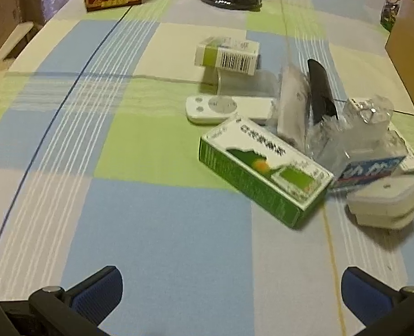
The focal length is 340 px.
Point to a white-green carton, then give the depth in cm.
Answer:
[227, 53], 36.2 cm

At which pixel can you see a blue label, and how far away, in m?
(370, 170), 0.285 m

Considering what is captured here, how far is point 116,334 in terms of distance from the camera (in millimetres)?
208

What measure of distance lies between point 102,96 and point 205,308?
0.273 m

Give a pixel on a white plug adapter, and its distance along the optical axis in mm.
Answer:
(386,202), 243 mm

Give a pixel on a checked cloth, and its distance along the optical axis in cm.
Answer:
[150, 225], 27.1 cm

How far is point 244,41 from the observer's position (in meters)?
0.431

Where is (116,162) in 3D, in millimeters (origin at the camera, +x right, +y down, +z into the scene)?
(-87, -5, 314)

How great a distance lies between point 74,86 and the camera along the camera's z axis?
39.4cm

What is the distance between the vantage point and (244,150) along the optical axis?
29.5 centimetres

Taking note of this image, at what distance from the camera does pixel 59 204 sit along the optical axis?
0.277m

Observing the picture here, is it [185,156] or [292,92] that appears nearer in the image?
[185,156]

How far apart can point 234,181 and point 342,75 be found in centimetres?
28.7

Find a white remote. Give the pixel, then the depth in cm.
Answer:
[227, 108], 36.1 cm

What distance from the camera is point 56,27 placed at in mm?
502

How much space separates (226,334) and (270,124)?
22.9 centimetres

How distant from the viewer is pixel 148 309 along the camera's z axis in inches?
8.77

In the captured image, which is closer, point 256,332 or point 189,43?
point 256,332

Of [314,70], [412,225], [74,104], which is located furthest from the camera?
[314,70]

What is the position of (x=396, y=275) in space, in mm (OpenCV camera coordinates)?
(167, 94, 250)

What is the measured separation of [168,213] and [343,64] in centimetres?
38.6

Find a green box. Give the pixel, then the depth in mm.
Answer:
(263, 168), 282 mm

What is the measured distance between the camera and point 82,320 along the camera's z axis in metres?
0.076
